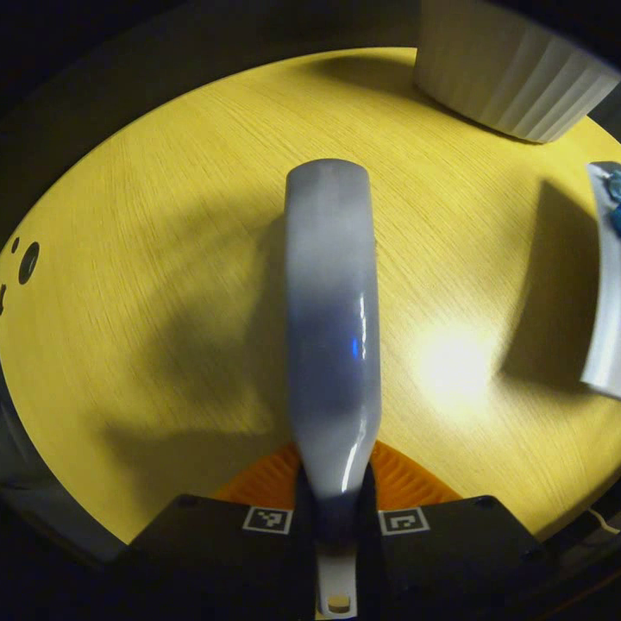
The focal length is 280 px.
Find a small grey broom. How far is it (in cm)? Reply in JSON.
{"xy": [332, 319], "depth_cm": 9.3}
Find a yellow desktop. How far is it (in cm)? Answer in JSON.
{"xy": [148, 285], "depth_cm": 14.0}
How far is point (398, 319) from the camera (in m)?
0.141
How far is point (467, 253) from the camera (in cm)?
14.7
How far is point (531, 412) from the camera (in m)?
0.136
